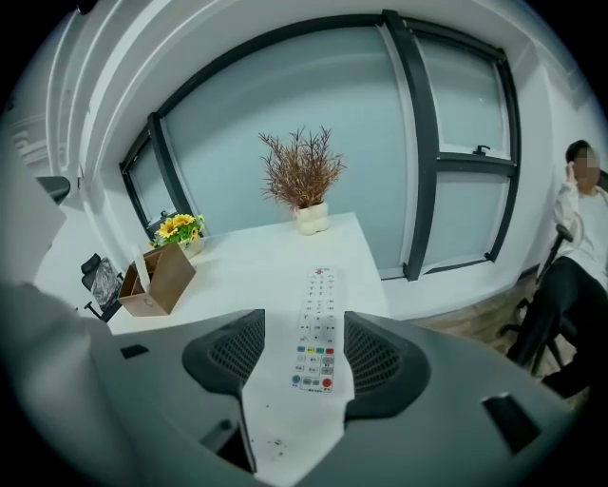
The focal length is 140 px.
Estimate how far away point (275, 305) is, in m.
0.215
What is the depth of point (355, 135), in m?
0.609
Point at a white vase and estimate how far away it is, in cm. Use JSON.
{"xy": [313, 219], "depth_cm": 37.9}
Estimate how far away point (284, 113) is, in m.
0.601
